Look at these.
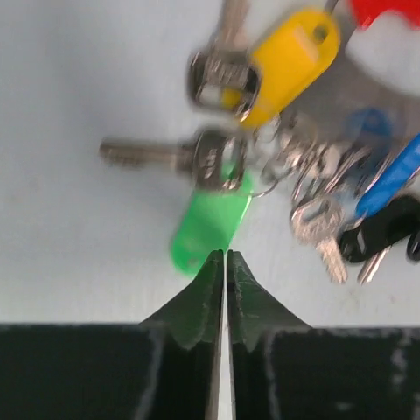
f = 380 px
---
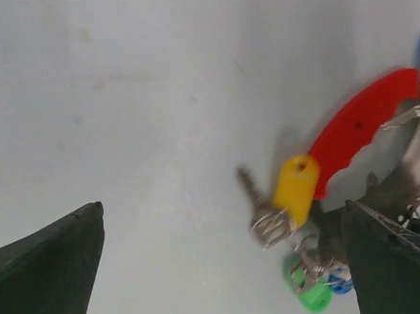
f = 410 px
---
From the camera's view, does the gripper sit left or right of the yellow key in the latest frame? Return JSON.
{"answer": "left"}
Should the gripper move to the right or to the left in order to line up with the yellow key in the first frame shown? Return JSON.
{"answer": "right"}
